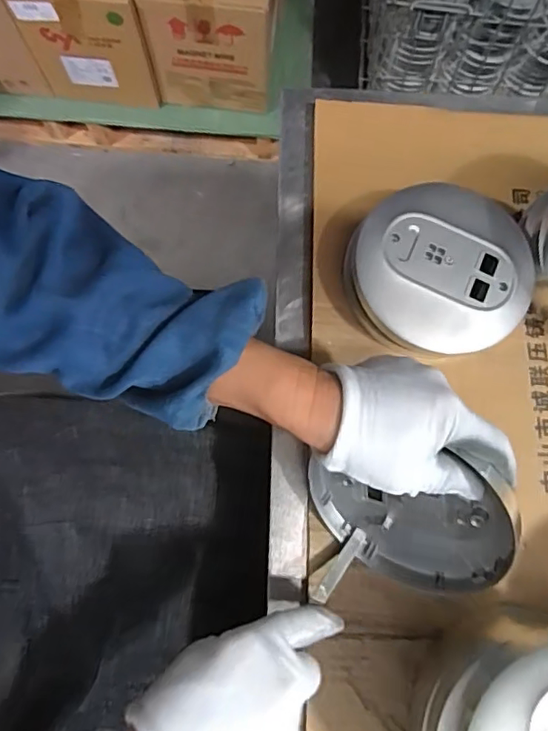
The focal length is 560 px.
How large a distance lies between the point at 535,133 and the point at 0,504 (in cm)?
51.8

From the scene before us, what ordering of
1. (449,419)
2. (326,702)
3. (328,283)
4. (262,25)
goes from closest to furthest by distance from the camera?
1. (449,419)
2. (326,702)
3. (328,283)
4. (262,25)

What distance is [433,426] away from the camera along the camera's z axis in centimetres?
30.5

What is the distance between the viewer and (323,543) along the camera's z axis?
0.41 meters

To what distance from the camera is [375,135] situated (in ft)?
1.56

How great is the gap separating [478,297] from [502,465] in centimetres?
13.8

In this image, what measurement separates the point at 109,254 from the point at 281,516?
0.23 m

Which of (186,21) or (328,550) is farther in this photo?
(186,21)

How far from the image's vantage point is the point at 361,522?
0.41 m

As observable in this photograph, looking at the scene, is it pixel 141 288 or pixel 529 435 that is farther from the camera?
pixel 529 435

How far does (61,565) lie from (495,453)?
0.992ft

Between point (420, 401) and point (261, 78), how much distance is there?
91.1 cm

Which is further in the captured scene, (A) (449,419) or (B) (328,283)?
(B) (328,283)

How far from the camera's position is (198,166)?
1220mm

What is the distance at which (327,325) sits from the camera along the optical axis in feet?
1.46

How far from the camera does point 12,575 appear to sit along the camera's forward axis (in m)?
0.39

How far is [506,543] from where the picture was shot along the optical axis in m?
0.35

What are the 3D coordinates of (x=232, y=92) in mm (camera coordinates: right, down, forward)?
(-80, -542, 1064)

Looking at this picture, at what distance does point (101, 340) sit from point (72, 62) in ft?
3.06

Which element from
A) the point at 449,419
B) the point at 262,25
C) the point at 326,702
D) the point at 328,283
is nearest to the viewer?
the point at 449,419

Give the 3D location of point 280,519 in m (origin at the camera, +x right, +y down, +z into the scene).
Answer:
(0.006, 0.110, 0.425)

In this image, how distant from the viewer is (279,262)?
1.531 feet

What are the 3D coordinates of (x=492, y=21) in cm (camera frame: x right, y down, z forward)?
(39.2, -61.8, 93.7)
